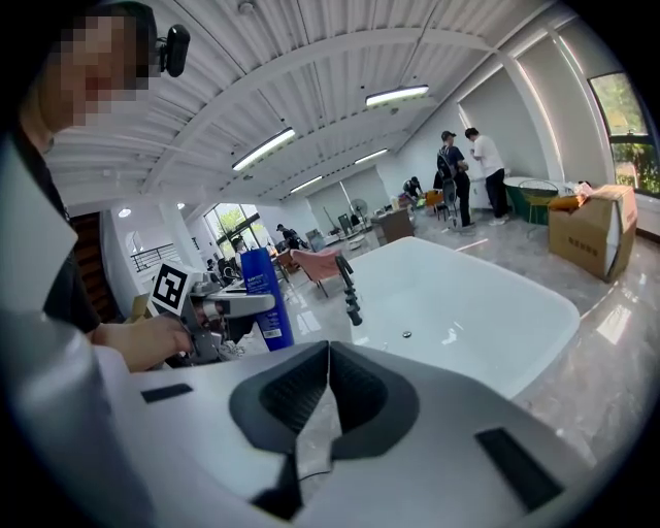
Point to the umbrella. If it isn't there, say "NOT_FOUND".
NOT_FOUND
